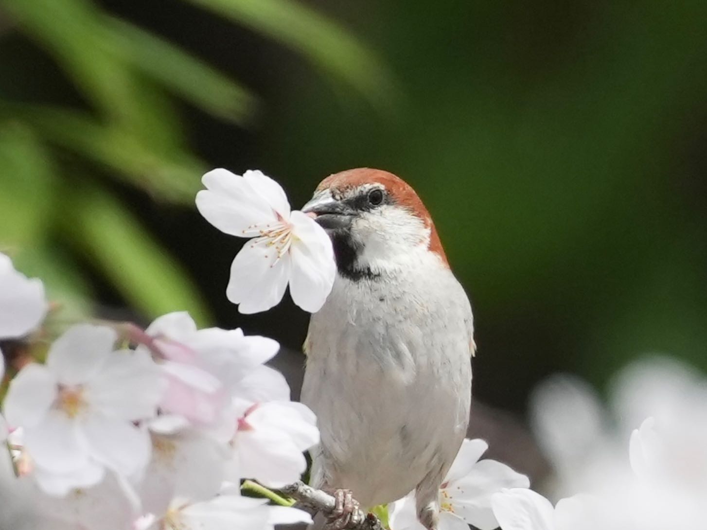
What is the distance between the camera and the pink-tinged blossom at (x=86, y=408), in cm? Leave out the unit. 40.8
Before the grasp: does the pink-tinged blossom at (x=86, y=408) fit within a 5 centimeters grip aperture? Yes
